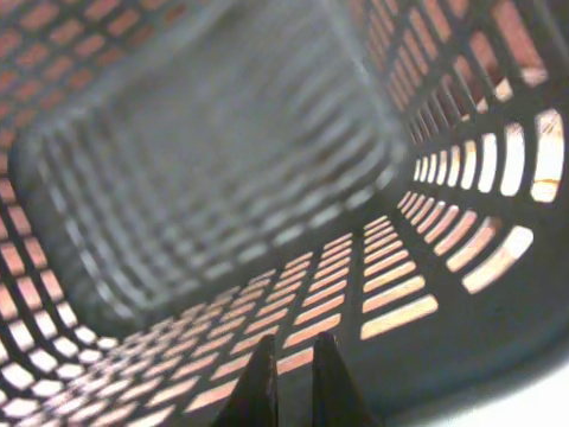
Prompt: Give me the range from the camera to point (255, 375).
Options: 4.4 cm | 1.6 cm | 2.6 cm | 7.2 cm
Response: 7.2 cm

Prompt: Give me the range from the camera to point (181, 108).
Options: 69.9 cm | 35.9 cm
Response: 35.9 cm

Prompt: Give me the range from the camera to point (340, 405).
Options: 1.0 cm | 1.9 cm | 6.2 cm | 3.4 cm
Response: 6.2 cm

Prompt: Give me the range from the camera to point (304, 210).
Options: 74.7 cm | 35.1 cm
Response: 35.1 cm

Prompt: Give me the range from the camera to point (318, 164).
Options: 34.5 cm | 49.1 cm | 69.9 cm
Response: 34.5 cm

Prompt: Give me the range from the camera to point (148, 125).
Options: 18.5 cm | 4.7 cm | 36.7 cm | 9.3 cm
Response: 36.7 cm

